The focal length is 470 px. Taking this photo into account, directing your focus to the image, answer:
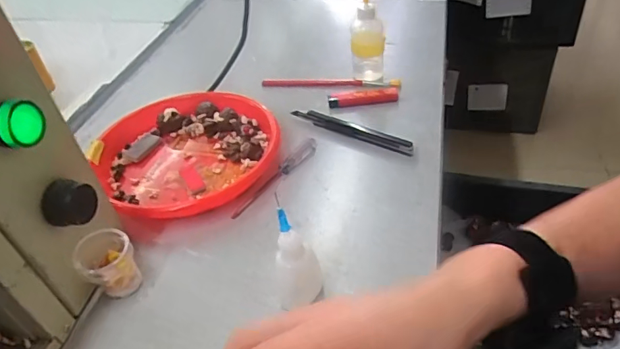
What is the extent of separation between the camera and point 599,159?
1.640 metres

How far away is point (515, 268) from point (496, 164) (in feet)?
5.183

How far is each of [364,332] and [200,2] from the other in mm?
735

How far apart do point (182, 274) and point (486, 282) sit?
24.0 cm

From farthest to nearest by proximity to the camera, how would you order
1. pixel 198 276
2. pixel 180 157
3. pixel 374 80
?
pixel 374 80 → pixel 180 157 → pixel 198 276

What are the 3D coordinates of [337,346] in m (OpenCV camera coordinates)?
(0.014, 0.083, 0.225)

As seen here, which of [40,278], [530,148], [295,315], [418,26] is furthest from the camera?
[530,148]

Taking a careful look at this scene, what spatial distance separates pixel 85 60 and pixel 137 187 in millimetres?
404

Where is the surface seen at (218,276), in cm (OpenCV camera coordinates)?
(-7.0, 8.1, 37.5)

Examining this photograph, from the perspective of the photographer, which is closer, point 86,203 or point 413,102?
point 86,203

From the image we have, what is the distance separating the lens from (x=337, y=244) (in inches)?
15.00

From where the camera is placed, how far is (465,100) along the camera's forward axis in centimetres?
166.6

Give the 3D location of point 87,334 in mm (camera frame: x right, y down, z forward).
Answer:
(-158, 115, 351)

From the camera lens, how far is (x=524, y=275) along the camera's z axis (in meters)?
0.247

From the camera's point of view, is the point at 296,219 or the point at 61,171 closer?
the point at 61,171

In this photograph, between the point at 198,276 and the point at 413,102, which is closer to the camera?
the point at 198,276

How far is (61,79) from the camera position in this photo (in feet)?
2.527

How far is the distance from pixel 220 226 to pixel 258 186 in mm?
52

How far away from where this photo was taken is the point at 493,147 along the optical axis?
1695mm

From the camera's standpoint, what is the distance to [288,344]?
0.230m

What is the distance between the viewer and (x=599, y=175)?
1575mm

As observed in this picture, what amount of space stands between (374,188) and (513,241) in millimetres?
177

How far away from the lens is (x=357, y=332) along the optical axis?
8.85 inches
